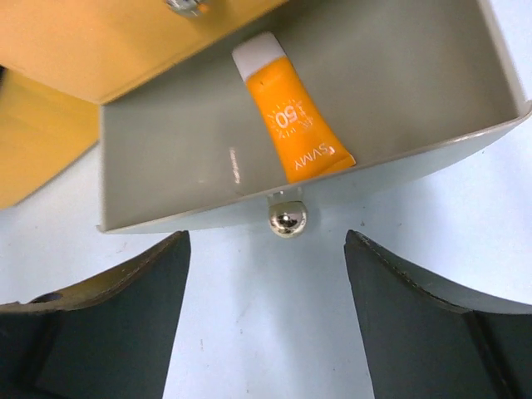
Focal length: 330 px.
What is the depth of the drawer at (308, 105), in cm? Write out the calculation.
Actual size ≈ 21.5 cm
Edge pixels: (102, 180), (500, 36)
Apparent size = √((500 - 102)² + (180 - 36)²) = 423 px
Depth = focal length · actual size / apparent size = 330 · 21.5 / 423 = 16.8 cm
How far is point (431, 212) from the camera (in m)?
0.20
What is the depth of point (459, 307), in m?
0.06
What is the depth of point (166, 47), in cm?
17.3
